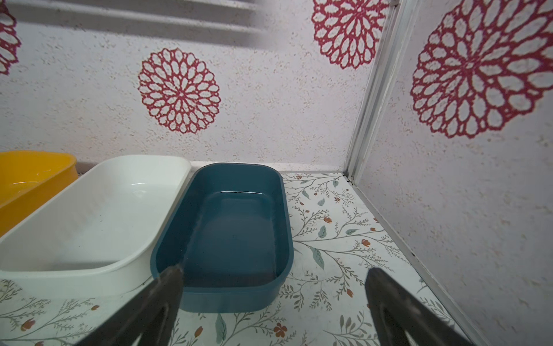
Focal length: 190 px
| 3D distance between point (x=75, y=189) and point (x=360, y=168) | 62.5 centimetres. |
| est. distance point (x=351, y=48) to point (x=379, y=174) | 28.8 centimetres. |
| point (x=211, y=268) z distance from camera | 27.9 centimetres. |
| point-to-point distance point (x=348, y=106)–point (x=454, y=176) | 27.3 centimetres. |
